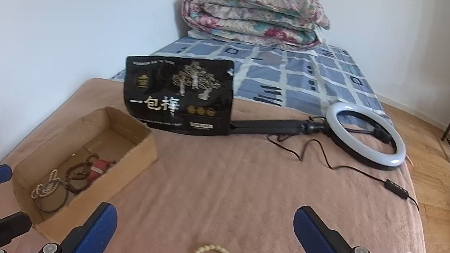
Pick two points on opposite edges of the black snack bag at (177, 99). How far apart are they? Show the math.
True size ≈ 15.6 cm
Edge pixels: (175, 132), (180, 57)
Size in the image = √((180 - 175)² + (132 - 57)²) = 75 px
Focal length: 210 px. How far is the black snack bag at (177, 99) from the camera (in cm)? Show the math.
Depth = focal length × true size / size in the image = 210 × 15.6 / 75 = 43.7 cm
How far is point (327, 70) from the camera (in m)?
0.781
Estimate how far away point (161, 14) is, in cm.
89.2
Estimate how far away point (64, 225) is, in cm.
24.5
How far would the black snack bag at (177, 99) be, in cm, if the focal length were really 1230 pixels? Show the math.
Depth = focal length × true size / size in the image = 1230 × 15.6 / 75 = 255.8 cm
